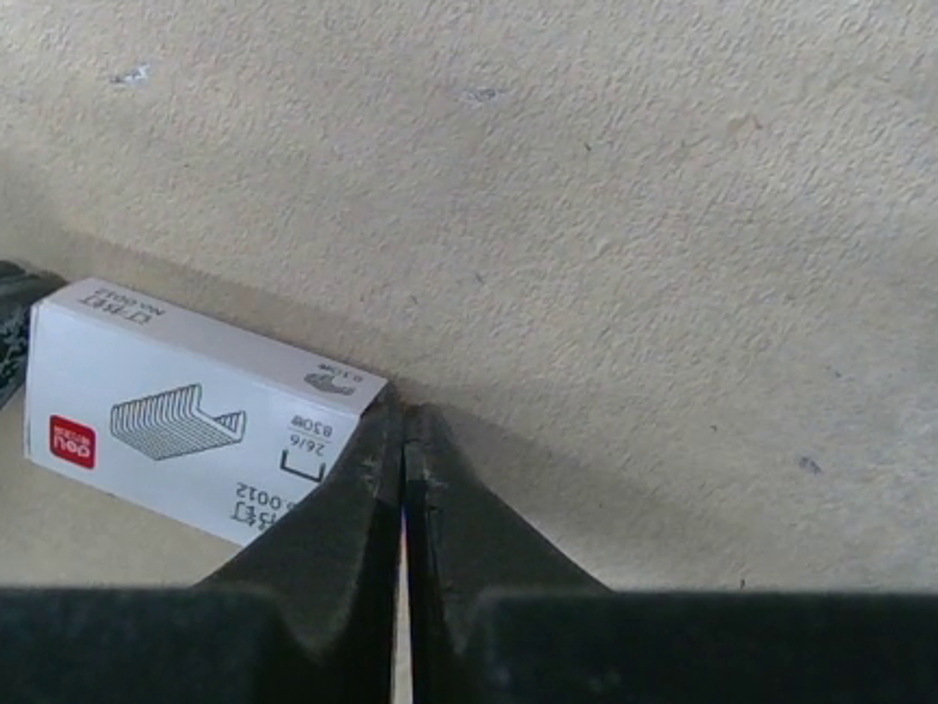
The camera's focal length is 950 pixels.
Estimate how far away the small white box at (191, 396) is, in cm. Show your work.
Real size ≈ 3.2 cm
Opposite edges: (153, 509), (217, 322)
Size in the image = √((217 - 153)² + (509 - 322)²) = 198 px
Depth = focal length × real size / size in the image = 950 × 3.2 / 198 = 15.4 cm
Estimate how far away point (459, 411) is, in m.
0.150
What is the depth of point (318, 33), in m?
0.133
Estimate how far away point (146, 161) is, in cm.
14.8
